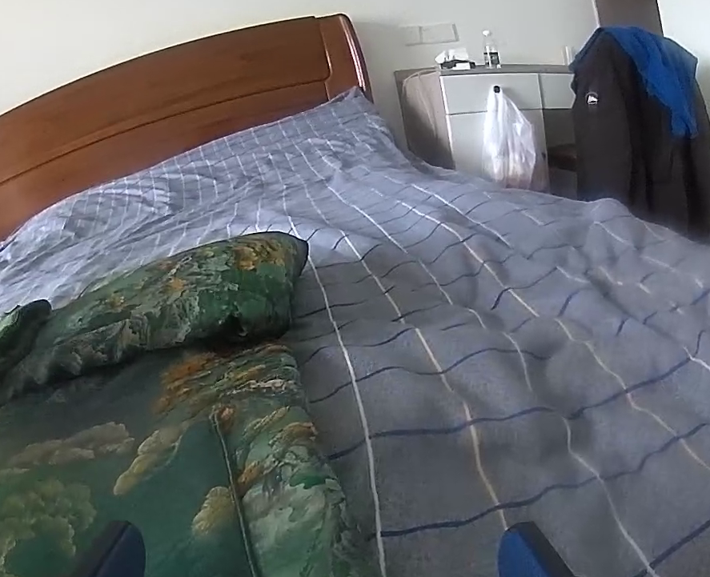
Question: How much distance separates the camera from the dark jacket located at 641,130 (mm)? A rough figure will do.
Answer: 1221 millimetres.

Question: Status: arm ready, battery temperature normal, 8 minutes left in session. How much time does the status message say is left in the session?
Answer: 8 minutes

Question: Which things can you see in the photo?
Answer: Bed, headboard, checked cover, green garment, cabinet, bottle, plastic bag, dark jacket, blue cloth

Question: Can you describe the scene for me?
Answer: This is a bedroom with a large bed, and a green patterned garment is laid out on its cover. Behind the bed are a pale wall and a cabinet with a few things on and around it. Two blue tips, probably the gripper's, show at the bottom edge.

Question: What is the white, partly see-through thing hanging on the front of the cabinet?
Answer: A plastic bag

